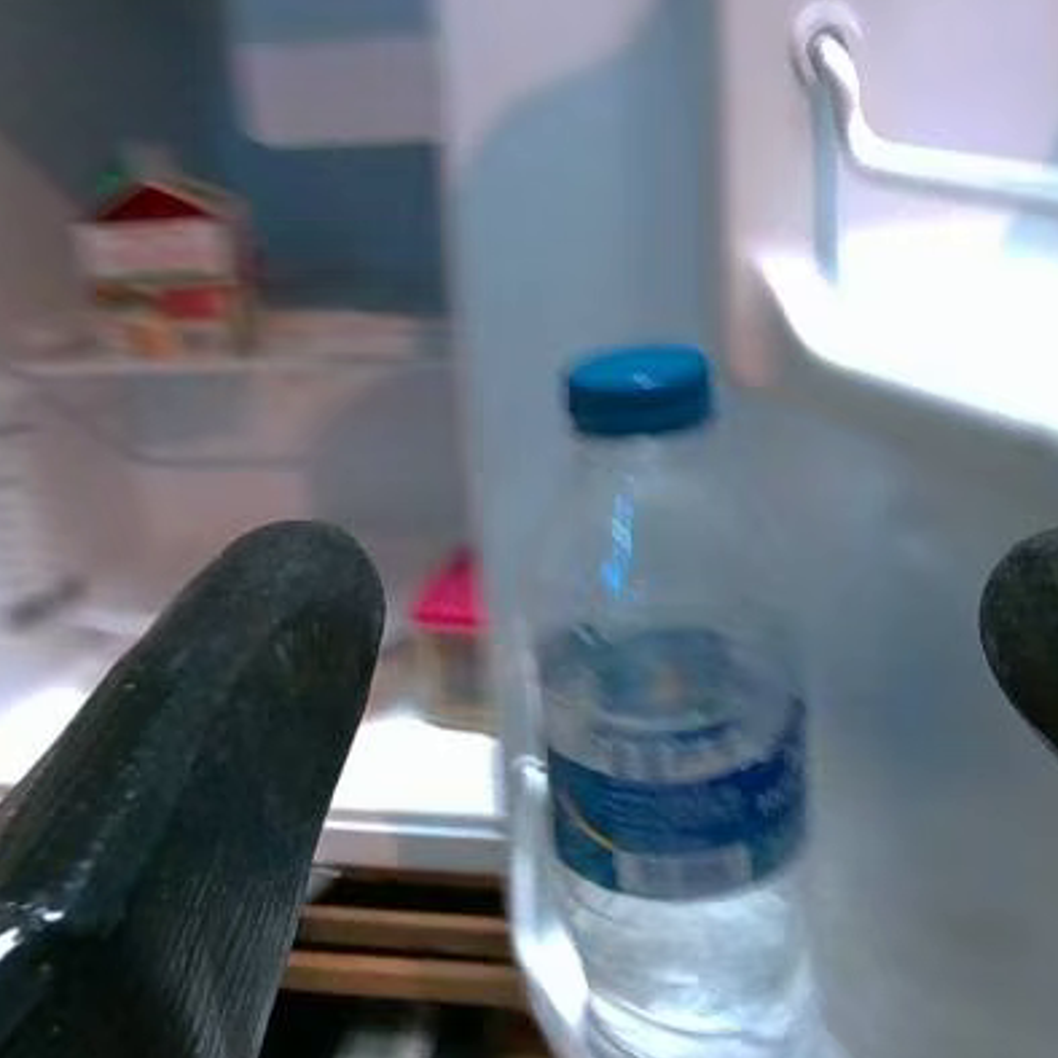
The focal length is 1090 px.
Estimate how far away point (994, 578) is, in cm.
10.4
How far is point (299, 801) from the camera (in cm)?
7.9
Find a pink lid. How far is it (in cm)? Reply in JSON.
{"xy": [447, 608], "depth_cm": 52.7}
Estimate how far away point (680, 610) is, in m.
0.23
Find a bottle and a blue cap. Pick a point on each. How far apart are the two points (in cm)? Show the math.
Bottle: at (669, 704), depth ≈ 22.9 cm
Blue cap: at (632, 388), depth ≈ 21.1 cm
Offset across the image ≈ 6.5 cm
Depth offset = 22.9 - 21.1 = 1.8 cm
Total distance = sqrt(offset across the image^2 + depth offset^2) = sqrt(6.5^2 + 1.8^2) = 6.7 cm
